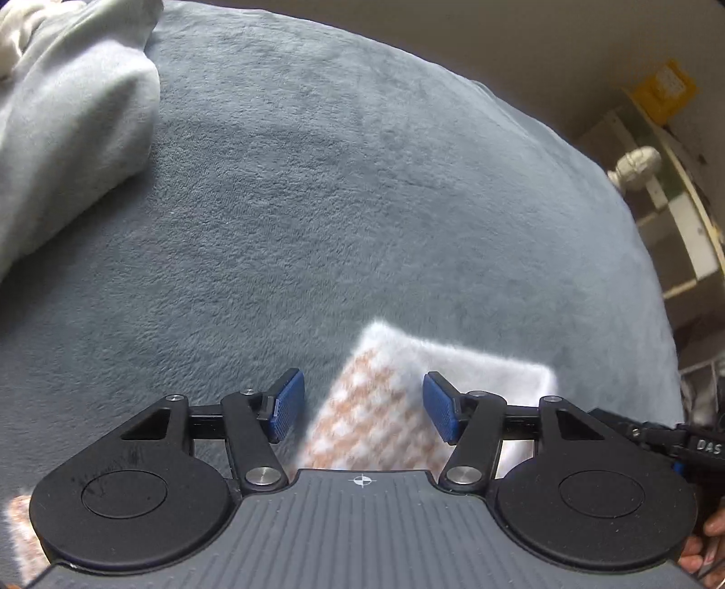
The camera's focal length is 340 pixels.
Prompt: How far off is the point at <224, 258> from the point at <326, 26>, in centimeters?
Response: 35 centimetres

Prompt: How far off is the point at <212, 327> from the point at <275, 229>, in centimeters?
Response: 7 centimetres

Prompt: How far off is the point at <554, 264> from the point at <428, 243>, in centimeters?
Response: 16 centimetres

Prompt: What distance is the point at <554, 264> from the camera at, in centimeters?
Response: 30 centimetres

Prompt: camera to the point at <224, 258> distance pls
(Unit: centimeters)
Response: 17 centimetres

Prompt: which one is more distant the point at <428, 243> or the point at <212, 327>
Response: the point at <428, 243>

